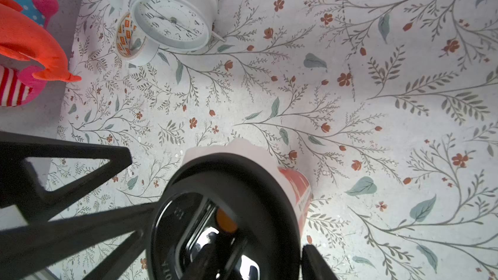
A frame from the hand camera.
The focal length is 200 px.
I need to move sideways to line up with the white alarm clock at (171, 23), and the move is 12 cm left.
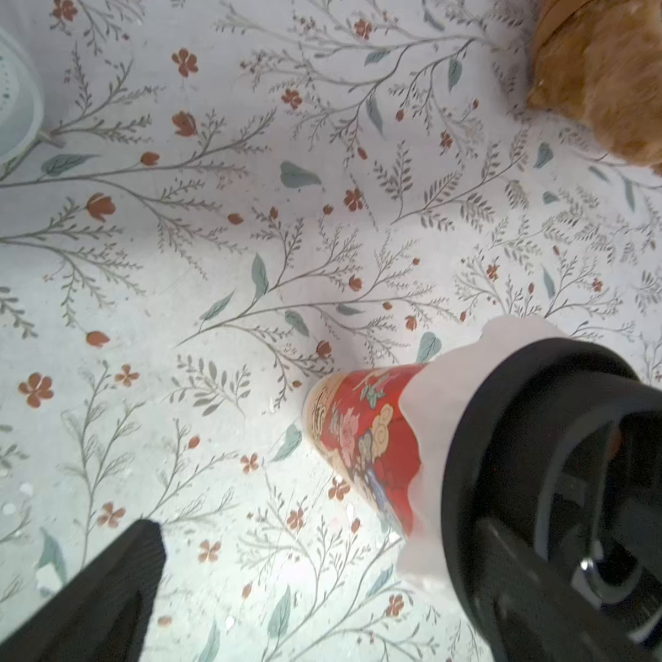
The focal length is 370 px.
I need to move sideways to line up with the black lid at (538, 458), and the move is 5 cm right.
